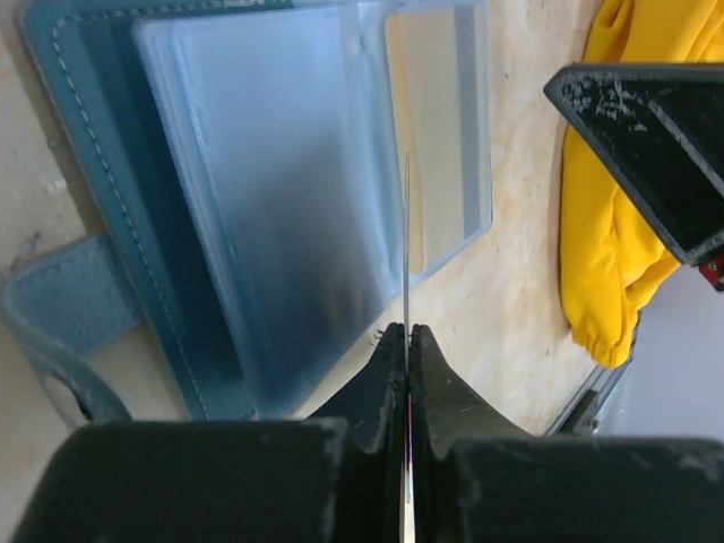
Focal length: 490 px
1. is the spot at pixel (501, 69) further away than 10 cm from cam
Yes.
